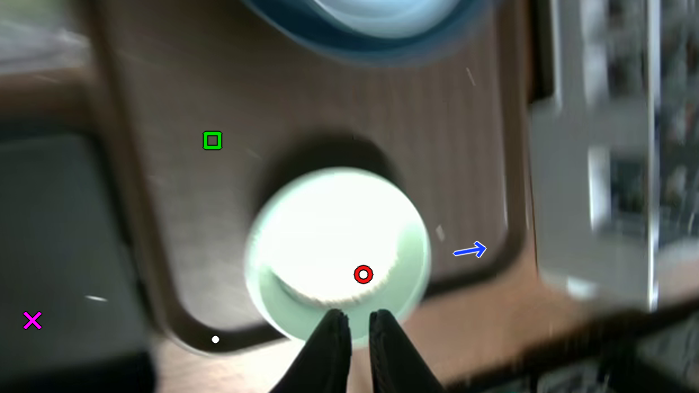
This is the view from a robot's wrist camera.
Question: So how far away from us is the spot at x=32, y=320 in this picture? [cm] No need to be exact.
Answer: 24 cm.

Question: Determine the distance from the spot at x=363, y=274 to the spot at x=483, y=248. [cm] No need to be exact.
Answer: 11 cm.

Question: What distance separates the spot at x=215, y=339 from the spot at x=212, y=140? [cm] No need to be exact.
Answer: 14 cm.

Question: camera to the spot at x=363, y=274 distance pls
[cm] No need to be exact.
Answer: 29 cm.

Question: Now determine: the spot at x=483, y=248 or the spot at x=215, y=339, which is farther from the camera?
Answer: The spot at x=483, y=248.

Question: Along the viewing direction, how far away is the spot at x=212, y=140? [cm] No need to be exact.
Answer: 25 cm.

